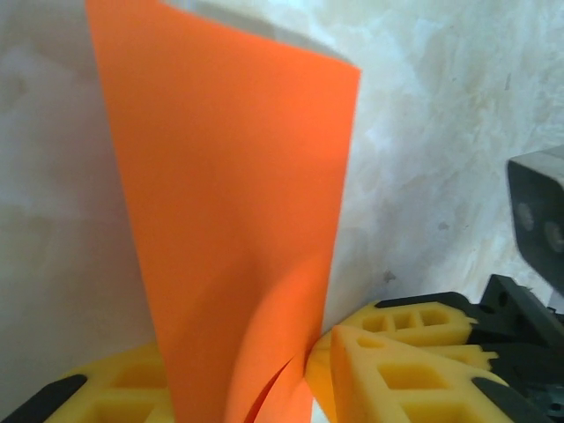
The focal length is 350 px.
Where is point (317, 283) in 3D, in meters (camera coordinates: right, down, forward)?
(0.016, 0.026, 0.131)

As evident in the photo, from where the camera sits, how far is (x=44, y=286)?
0.073 meters

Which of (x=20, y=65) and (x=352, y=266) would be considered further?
(x=352, y=266)

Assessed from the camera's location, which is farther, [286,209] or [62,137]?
[286,209]

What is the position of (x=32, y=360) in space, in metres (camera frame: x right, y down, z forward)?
(-0.053, 0.032, 0.075)

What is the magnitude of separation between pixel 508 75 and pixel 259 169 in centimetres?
18.9

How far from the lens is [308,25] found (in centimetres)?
9.9

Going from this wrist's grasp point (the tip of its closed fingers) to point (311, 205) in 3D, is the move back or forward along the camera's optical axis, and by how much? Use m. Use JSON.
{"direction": "forward", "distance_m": 0.023}

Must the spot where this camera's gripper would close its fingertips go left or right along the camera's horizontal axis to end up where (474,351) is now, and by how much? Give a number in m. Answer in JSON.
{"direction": "right", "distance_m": 0.060}

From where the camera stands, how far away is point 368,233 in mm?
148

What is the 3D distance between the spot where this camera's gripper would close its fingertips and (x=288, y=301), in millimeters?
23

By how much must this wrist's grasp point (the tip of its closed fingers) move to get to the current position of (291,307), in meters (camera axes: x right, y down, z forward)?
(0.004, -0.003, 0.024)

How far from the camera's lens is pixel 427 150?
16.3cm

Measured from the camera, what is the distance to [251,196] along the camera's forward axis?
9.6 cm

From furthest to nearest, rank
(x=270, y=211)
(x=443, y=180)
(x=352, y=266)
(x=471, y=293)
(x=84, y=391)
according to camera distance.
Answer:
(x=471, y=293)
(x=443, y=180)
(x=352, y=266)
(x=270, y=211)
(x=84, y=391)

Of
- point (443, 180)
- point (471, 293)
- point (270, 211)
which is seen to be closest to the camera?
point (270, 211)

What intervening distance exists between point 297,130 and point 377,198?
0.192ft

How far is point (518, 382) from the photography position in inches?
3.69

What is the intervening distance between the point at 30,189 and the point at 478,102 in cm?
20.5

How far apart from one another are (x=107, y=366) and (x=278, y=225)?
58 millimetres

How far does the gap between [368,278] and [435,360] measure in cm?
8.9

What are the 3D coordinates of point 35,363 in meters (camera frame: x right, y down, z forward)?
(-0.053, 0.033, 0.076)

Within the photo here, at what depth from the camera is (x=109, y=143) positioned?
0.241ft

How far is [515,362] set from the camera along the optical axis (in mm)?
99

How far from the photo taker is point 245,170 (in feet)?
0.304

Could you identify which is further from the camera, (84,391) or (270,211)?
(270,211)

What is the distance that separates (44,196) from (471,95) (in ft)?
0.630
